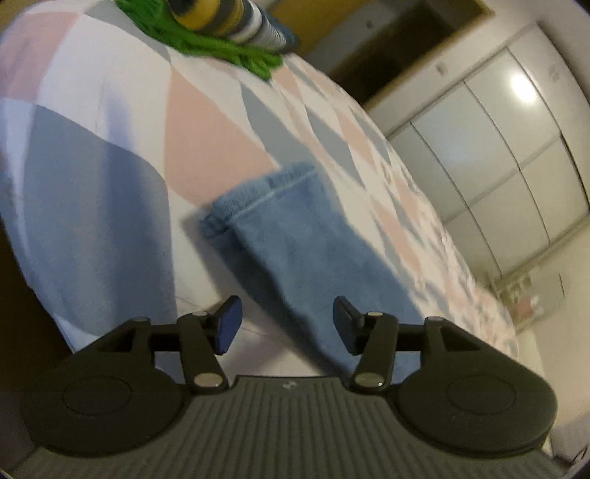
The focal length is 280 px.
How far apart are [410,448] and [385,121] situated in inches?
92.69

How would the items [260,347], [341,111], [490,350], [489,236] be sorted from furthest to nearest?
[489,236] > [341,111] > [260,347] > [490,350]

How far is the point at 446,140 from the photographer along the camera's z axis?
189.1cm

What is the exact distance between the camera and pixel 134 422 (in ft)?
0.132

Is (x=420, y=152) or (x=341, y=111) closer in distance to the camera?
(x=341, y=111)

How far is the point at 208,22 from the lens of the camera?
26.0 cm

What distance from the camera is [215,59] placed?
0.346 m

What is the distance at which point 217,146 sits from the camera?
235 mm

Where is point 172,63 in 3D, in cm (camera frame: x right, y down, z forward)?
(-14.2, -20.9, 25.5)

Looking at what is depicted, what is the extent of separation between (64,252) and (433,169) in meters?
2.421

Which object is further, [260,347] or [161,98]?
[161,98]

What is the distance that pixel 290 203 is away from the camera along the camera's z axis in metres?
0.231

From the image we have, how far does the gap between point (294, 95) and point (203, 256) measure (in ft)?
1.586

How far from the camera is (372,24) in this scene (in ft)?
5.968

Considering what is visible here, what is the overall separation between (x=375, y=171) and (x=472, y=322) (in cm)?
66.2

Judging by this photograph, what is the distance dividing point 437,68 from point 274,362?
2.389 m

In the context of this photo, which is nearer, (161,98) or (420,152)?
(161,98)

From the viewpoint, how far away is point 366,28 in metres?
1.860

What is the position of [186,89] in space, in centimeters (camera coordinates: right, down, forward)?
(-11.3, -16.0, 24.7)

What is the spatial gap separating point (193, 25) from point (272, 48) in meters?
0.173

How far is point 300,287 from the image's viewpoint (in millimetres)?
187

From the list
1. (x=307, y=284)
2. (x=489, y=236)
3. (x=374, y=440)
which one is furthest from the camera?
(x=489, y=236)

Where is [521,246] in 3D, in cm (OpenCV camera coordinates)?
(220.4, 9.2, 189.1)
